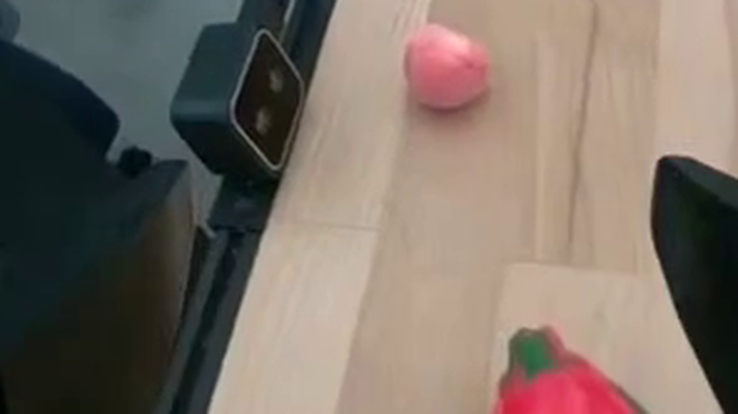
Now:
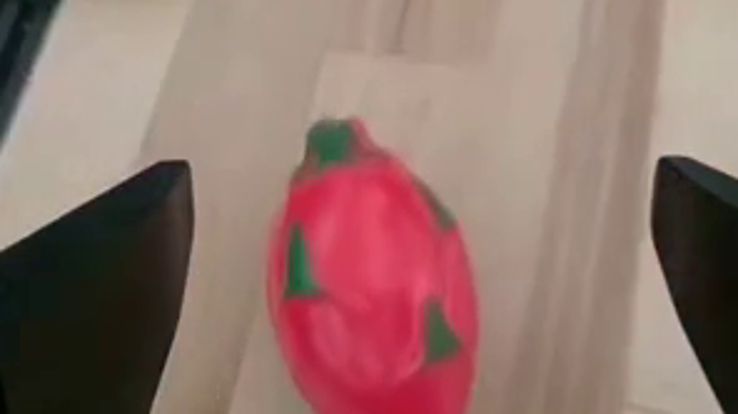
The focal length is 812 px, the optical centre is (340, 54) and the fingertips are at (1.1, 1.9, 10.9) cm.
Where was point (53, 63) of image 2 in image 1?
[262, 283]
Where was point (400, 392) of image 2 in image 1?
out of view
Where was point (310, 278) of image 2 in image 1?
out of view
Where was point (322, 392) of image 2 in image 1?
out of view
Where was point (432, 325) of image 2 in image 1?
out of view
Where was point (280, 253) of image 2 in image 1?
out of view
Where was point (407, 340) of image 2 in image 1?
out of view
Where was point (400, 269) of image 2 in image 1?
out of view
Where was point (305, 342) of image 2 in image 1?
out of view
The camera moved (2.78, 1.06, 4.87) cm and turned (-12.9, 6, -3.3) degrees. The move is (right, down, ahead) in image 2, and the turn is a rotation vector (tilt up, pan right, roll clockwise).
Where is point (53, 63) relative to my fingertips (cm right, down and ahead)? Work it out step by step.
Same point in image 1: (262, 283)
Lens distortion: small
Corrected for the turn = (262, 283) rotated by (12.9, -6, 3.3) degrees = (171, 89)
Shift in x = 171 - 53 = 118 px
Pixels from centre = 171 - 340 = -169 px
Depth = (focal length · move right - pixels from centre · move ahead) / shift = (812 · 2.78 - (-169) · 4.87) / 118 = (2257.36 - (-823.03)) / 118 = 3080.39 / 118 = 26.1 cm
Right of the camera = (x - centre x) · depth / focal length = (53 - 340) · 26.1 / 812 = -9.2 cm
Down from the camera = (y - centre y) · depth / focal length = (63 - 54) · 26.1 / 812 = 0.3 cm
Offset = (right, down, depth) - fingertips = (-9.2, 0.3, 26.1) - (1.1, 1.9, 10.9) = (-10.3, -1.6, 15.2) cm
Would the fingertips close on that exact spot? no
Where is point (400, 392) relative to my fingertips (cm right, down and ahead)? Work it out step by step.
Same point in image 1: out of view, so can't triangulate
Depth by eye ≈ 16.5 cm
Right of the camera = (x - centre x) · depth / focal length = (400 - 340) · 16.5 / 812 = 1.2 cm
Down from the camera = (y - centre y) · depth / focal length = (392 - 54) · 16.5 / 812 = 6.9 cm
Offset = (right, down, depth) - fingertips = (1.2, 6.9, 16.5) - (1.1, 1.9, 10.9) = (0.1, 5.0, 5.6) cm
Would the fingertips close on that exact spot? no
